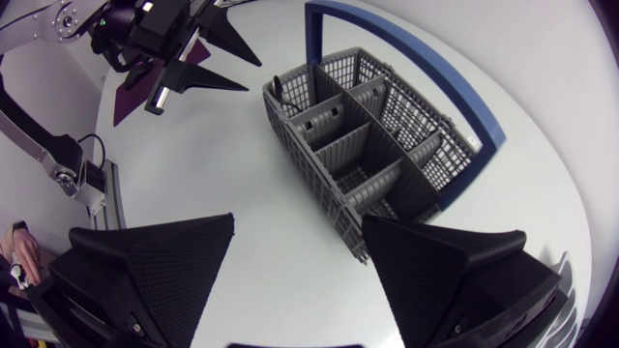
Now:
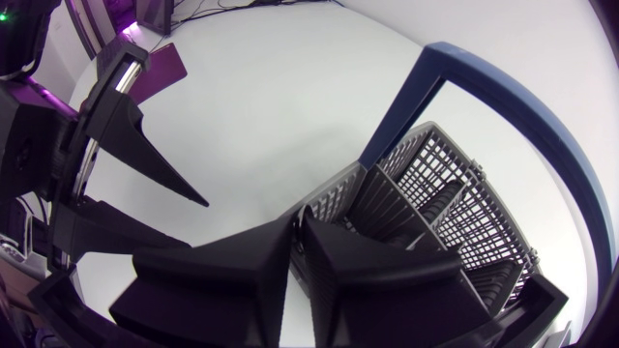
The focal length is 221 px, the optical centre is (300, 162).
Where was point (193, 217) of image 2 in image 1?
[221, 138]
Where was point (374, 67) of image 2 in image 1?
[353, 36]
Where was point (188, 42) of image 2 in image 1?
hidden
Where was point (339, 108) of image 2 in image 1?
hidden
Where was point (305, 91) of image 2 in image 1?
[298, 56]
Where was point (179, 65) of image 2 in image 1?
[203, 49]
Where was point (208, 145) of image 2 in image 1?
[231, 96]
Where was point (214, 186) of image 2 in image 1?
[235, 118]
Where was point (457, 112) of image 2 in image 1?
hidden
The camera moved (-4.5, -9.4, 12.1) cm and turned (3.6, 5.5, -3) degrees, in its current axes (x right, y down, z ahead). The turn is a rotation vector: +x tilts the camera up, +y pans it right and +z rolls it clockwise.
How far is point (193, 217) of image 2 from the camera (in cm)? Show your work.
In image 1: (221, 138)
Lens distortion: too large to triangulate
Depth ≈ 23.6 cm
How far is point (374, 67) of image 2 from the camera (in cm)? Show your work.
In image 1: (353, 36)
Lens distortion: too large to triangulate
Depth ≈ 39.2 cm
